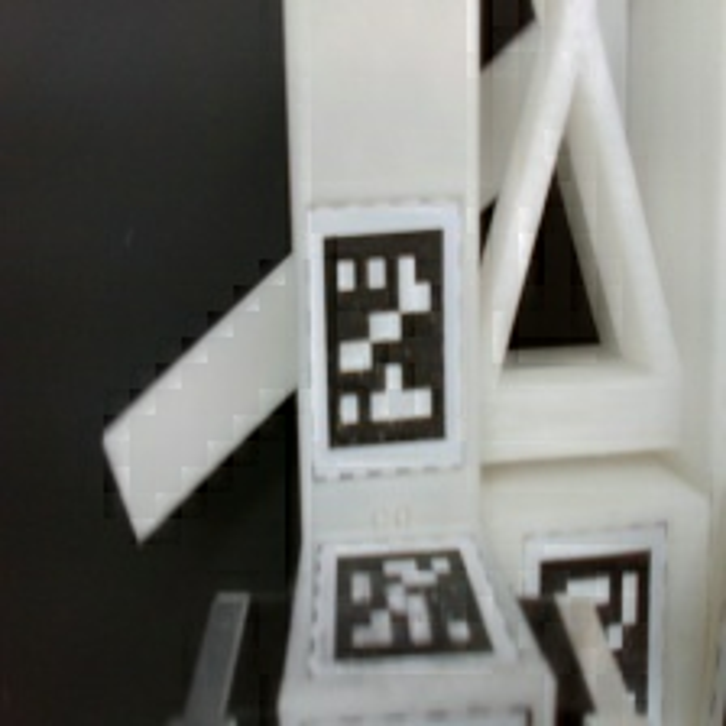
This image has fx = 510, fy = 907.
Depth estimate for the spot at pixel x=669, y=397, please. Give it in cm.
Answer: about 11 centimeters
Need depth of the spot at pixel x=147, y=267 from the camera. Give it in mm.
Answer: about 176 millimeters
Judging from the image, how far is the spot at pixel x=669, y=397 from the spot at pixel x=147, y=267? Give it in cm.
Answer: about 16 centimeters
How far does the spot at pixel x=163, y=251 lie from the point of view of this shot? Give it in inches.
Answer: about 7 inches
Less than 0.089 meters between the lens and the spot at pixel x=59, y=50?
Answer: no
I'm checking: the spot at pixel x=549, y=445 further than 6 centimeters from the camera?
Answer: yes
